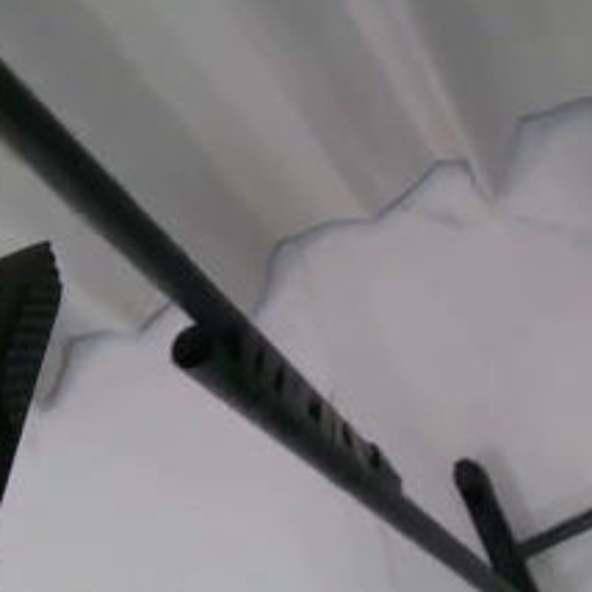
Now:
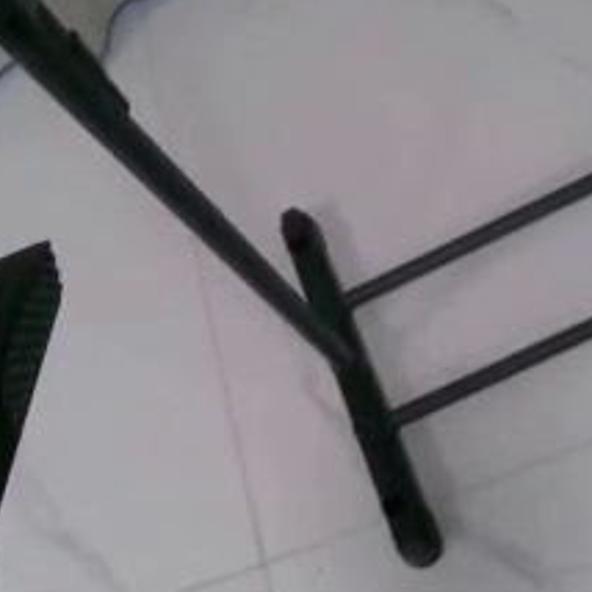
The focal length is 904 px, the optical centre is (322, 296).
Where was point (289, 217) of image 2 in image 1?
[461, 466]
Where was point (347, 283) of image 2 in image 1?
[520, 535]
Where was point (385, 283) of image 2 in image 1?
[557, 535]
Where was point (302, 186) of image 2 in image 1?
[468, 432]
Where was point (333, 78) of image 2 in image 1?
[486, 325]
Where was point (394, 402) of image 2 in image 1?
out of view
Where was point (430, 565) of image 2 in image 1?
out of view
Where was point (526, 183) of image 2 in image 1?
out of view
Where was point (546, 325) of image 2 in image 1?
out of view
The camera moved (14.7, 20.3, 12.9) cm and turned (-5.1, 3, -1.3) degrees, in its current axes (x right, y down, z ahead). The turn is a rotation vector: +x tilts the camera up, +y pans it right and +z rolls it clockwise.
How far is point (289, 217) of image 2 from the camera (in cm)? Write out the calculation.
In image 1: (461, 466)
Lens distortion: small
Corrected for the turn = (461, 466) rotated by (5.1, -3, 1.3) degrees = (409, 386)
Shift in y = 386 - 217 = 169 px
Pixels from centre = 386 - 296 = 90 px
Depth = (focal length * move down - pixels from centre * move ahead) / shift = (904 * 20.3 - 90 * 12.9) / 169 = (18351.2 - 1161) / 169 = 17190.2 / 169 = 101.7 cm
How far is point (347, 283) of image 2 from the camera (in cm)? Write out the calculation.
In image 1: (520, 535)
Lens distortion: small
Corrected for the turn = (520, 535) rotated by (5.1, -3, 1.3) degrees = (463, 453)
Shift in y = 453 - 283 = 170 px
Pixels from centre = 453 - 296 = 157 px
Depth = (focal length * move down - pixels from centre * move ahead) / shift = (904 * 20.3 - 157 * 12.9) / 170 = (18351.2 - 2025.3) / 170 = 16325.9 / 170 = 96.0 cm
